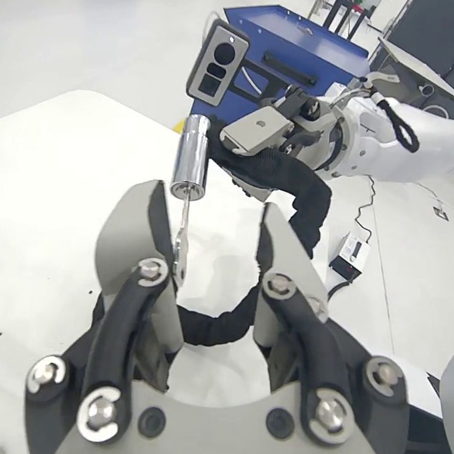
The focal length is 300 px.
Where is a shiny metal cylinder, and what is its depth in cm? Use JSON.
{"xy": [188, 183], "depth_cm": 14.5}
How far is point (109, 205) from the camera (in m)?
0.434
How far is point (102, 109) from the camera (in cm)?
59.9
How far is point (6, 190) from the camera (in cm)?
38.9
